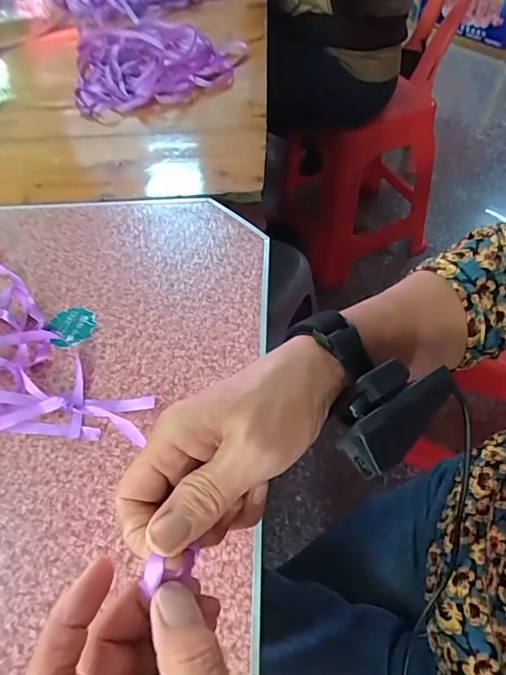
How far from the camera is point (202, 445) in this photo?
0.21 m

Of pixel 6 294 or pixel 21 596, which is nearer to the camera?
pixel 21 596

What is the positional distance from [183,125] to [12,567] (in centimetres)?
56.9

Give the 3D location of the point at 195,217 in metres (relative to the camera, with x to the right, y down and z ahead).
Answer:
(-0.063, -0.133, 0.488)

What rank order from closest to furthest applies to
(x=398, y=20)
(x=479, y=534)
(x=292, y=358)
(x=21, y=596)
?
(x=292, y=358)
(x=21, y=596)
(x=479, y=534)
(x=398, y=20)

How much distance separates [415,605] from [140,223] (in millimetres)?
473

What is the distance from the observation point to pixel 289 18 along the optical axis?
0.97 meters

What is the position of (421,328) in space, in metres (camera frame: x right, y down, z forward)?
(0.111, -0.006, 0.288)

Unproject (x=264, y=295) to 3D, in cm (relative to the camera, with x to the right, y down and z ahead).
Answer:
(1.1, -4.0, 41.7)

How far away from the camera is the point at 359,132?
1090mm

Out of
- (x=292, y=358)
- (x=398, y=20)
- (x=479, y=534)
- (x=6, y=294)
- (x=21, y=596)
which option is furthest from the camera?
(x=398, y=20)

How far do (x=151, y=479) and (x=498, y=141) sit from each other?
2.02 m

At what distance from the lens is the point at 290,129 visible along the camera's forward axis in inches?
53.52

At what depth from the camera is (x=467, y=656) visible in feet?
1.04

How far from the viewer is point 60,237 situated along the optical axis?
1.597ft

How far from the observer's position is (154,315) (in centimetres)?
41.1

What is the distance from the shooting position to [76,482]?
32.4 cm

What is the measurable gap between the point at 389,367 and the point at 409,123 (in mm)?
1088

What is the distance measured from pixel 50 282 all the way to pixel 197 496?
0.33 metres

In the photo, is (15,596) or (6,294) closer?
(15,596)

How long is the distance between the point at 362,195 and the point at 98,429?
4.835 feet

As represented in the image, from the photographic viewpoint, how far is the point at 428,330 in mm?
291

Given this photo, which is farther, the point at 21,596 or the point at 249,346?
the point at 249,346
